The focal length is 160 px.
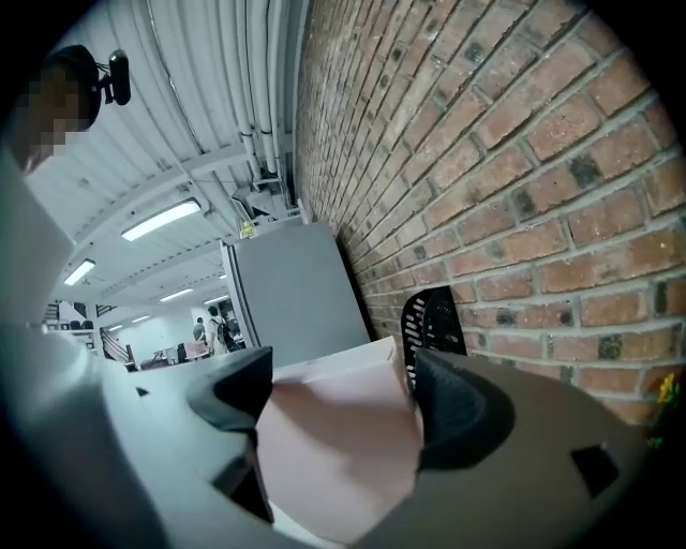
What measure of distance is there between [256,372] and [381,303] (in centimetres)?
64.8

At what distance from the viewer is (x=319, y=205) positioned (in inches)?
43.11

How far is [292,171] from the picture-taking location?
1.756 metres

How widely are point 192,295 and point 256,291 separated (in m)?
4.830

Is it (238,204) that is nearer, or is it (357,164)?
(357,164)

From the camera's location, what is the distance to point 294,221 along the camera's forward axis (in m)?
1.396

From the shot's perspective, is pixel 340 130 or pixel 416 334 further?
pixel 340 130

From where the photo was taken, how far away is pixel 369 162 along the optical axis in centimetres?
45.3

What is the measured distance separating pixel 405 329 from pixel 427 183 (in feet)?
1.123

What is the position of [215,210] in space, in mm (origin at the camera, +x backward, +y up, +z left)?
(-1593, 754, 1519)

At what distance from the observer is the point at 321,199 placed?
40.89 inches

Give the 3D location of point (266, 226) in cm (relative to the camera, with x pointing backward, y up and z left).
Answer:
(-129.1, 39.9, 65.0)

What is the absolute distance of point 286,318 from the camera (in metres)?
0.679

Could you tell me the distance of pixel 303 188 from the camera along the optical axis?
142.2 centimetres

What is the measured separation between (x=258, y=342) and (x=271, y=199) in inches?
73.57

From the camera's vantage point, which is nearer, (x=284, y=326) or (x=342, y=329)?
(x=284, y=326)

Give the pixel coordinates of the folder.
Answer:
(338, 430)

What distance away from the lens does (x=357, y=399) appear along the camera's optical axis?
3.42 inches
